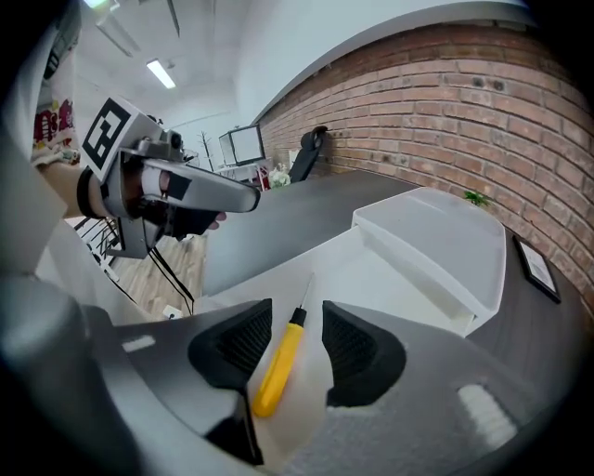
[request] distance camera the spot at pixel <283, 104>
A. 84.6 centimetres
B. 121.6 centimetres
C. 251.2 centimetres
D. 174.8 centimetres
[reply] B.
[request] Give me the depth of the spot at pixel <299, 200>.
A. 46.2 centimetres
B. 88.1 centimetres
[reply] A.
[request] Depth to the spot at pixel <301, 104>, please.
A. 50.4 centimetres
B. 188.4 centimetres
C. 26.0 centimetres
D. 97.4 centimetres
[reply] D.
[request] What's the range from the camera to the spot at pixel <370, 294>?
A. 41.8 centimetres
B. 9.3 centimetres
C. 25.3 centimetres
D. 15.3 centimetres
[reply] D.
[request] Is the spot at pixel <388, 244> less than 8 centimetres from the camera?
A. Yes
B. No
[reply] B.
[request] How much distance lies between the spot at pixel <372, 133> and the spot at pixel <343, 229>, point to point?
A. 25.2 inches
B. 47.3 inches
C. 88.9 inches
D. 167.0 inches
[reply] A.
